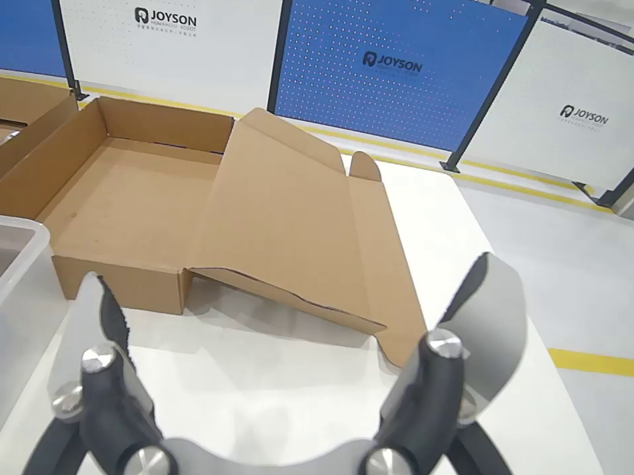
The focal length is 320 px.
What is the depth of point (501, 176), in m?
2.521
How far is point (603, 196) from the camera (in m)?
2.545
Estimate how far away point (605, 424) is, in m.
1.153
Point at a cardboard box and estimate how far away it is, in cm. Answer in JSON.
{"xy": [134, 190], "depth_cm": 43.6}
